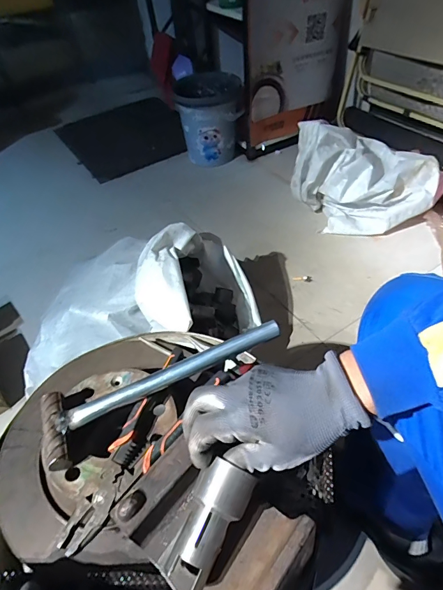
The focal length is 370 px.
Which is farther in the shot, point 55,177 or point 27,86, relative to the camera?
point 27,86

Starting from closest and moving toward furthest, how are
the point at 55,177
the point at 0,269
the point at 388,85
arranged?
the point at 0,269 < the point at 388,85 < the point at 55,177

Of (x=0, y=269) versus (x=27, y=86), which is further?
(x=27, y=86)

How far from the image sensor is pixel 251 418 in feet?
0.942

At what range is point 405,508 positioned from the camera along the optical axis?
0.499 meters

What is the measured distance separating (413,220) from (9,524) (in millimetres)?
1167

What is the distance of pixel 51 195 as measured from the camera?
54.09 inches

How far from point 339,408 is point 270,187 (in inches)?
48.45

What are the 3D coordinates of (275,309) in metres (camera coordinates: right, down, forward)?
(0.145, 0.040, 0.998)

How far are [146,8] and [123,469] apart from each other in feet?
5.940

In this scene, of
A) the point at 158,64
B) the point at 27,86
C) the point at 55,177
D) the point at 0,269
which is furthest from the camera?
the point at 27,86

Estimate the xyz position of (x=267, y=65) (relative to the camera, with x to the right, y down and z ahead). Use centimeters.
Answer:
(15.6, -77.8, 125.8)

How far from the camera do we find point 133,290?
2.404 ft

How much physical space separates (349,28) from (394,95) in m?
0.280

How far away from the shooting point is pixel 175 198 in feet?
4.171

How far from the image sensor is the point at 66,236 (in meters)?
1.174

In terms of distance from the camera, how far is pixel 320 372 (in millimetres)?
320

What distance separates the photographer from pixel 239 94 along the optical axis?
129.6cm

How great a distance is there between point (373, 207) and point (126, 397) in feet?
3.244

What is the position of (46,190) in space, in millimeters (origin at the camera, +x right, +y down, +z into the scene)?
(-653, -389, 1386)

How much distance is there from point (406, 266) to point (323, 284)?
241 mm

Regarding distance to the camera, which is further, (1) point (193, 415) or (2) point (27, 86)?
(2) point (27, 86)

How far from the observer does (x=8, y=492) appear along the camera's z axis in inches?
15.79
